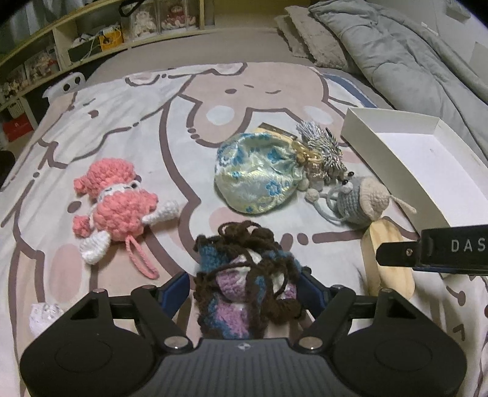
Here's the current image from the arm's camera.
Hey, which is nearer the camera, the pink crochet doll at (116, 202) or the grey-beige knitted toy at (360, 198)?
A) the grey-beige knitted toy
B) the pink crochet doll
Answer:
B
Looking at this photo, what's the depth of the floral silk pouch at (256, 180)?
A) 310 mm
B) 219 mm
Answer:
B
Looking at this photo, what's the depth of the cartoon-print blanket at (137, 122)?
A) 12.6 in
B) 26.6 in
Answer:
A
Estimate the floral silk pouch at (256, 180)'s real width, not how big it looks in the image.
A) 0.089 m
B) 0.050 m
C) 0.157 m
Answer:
A
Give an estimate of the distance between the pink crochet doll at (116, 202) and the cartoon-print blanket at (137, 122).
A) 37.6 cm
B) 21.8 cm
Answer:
B
